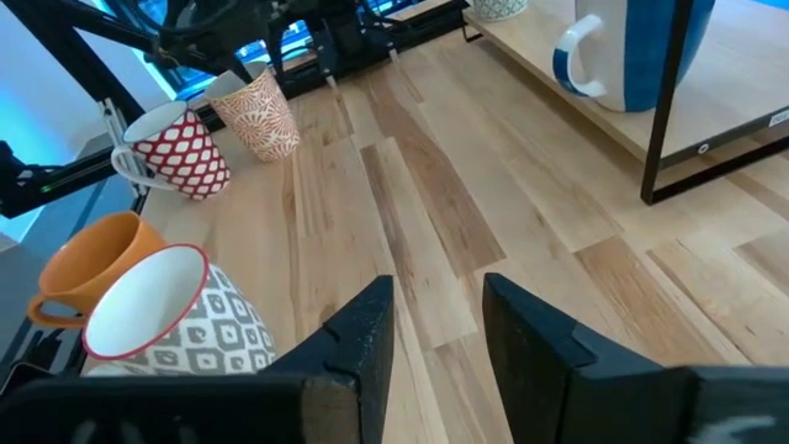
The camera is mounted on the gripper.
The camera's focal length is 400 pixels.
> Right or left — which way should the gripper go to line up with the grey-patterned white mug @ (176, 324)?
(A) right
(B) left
B
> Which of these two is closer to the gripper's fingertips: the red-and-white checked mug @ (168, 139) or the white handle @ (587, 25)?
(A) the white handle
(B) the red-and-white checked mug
A
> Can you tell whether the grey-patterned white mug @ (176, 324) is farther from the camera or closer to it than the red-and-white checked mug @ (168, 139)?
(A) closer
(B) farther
A
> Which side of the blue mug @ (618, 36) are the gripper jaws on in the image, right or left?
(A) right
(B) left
B
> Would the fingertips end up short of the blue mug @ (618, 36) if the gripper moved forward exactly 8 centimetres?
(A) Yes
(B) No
A
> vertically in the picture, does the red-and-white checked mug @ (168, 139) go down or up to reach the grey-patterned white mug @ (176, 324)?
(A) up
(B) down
B
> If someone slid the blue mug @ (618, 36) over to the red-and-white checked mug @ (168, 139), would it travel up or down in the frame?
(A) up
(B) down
B
